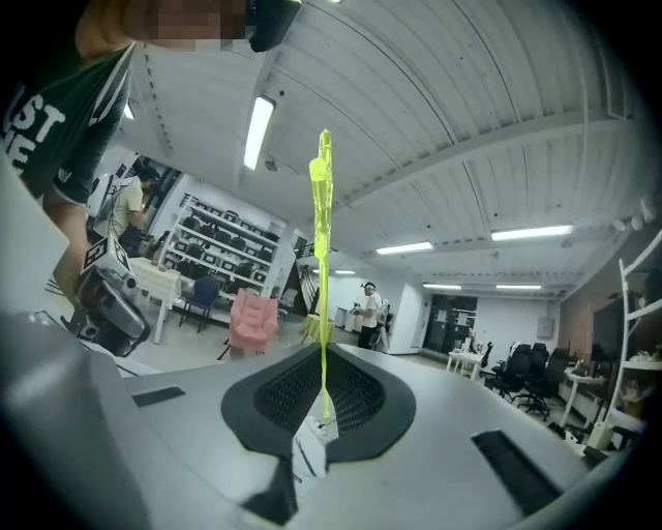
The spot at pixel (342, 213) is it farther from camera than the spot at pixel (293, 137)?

yes

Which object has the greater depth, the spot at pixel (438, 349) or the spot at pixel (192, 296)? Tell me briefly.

the spot at pixel (438, 349)

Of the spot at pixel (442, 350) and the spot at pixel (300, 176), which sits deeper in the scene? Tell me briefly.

The farther one is the spot at pixel (442, 350).

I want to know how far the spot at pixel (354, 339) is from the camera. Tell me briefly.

4.85 metres, roughly.

